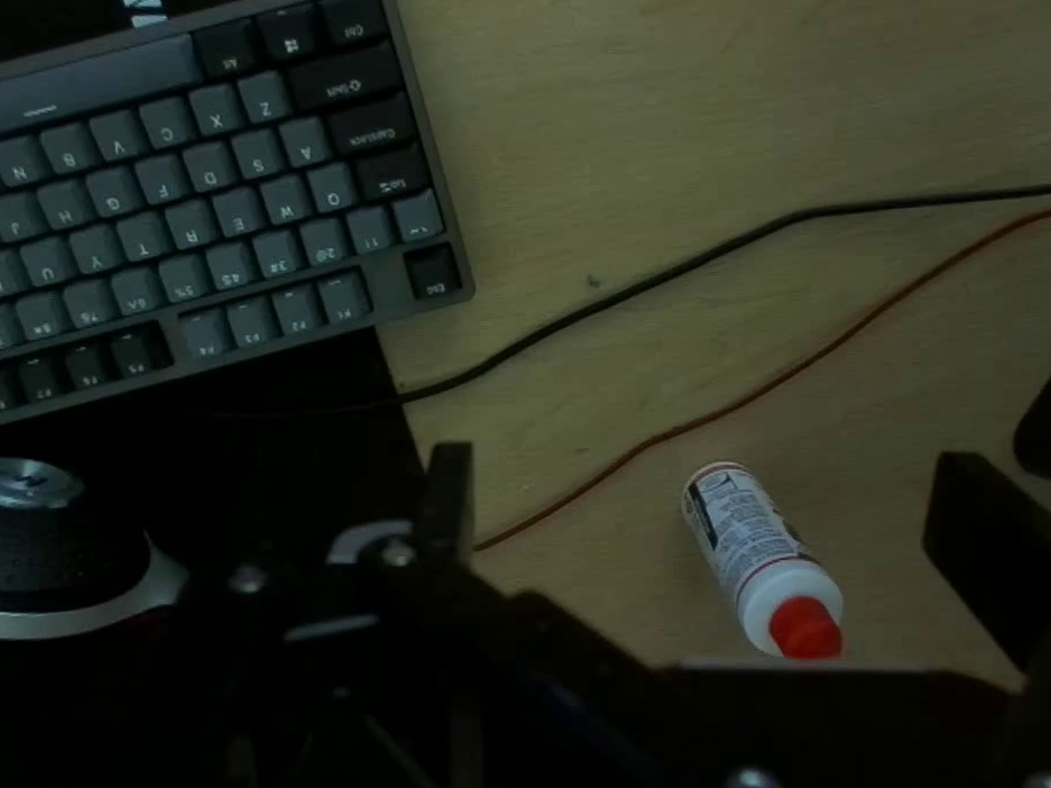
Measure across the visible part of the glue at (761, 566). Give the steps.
Real span ≈ 3.9 cm
Edge pixels: (720, 587), (803, 545)
Span in the image = √((803 − 720)² + (587 − 545)²) = 93 px
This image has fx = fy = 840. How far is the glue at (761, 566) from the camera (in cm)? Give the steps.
Distance = focal length × real span ÷ span in the image = 840 × 3.9 ÷ 93 = 35.2 cm
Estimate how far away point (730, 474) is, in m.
0.403
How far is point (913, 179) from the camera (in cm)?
38.1
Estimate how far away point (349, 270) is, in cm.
34.1
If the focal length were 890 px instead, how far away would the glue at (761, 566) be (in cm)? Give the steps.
Distance = focal length × real span ÷ span in the image = 890 × 3.9 ÷ 93 = 37.3 cm
